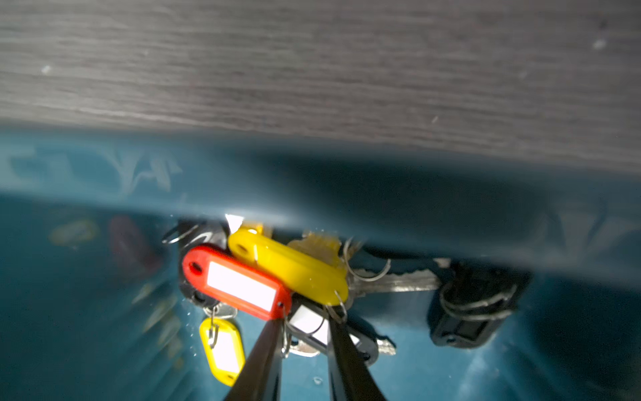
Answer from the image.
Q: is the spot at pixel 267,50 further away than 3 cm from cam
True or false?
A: true
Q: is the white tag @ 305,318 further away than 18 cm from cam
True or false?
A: false
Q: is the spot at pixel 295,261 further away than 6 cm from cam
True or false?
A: true
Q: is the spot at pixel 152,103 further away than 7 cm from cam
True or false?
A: true
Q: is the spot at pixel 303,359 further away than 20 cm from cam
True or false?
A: false
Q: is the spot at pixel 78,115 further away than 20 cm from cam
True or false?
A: false
